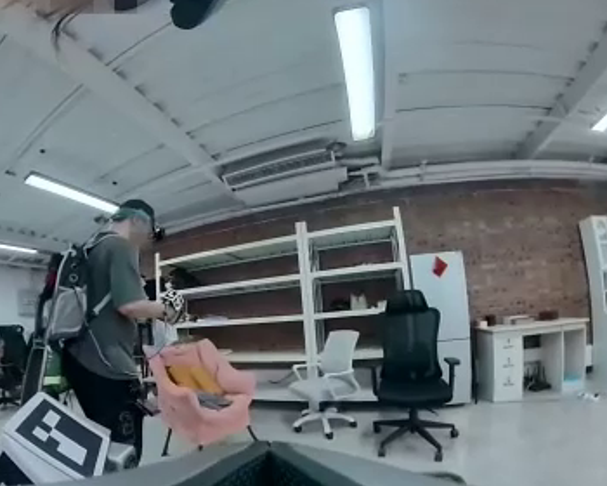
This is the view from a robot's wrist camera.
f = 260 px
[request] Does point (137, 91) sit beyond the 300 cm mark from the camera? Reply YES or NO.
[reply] NO
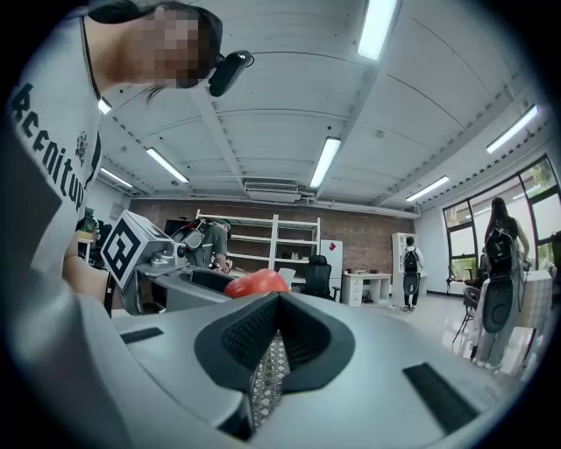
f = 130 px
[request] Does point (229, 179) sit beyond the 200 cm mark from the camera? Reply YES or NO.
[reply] YES
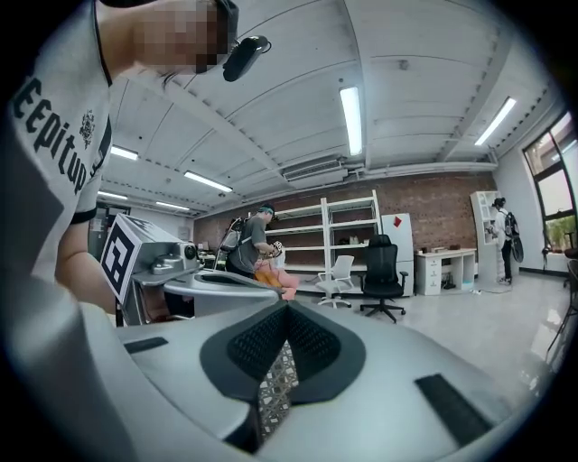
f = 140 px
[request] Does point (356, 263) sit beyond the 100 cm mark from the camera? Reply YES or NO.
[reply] YES
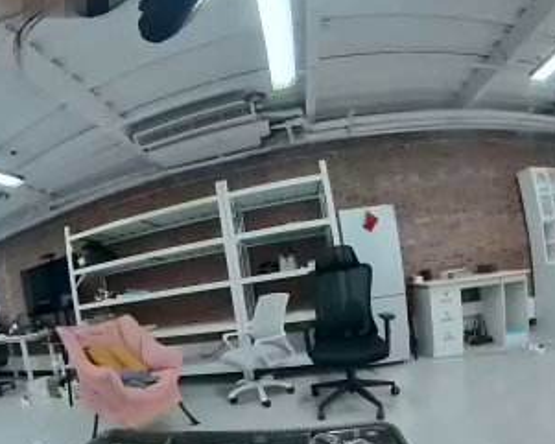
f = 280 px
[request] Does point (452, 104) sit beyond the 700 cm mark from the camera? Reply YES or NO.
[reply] NO
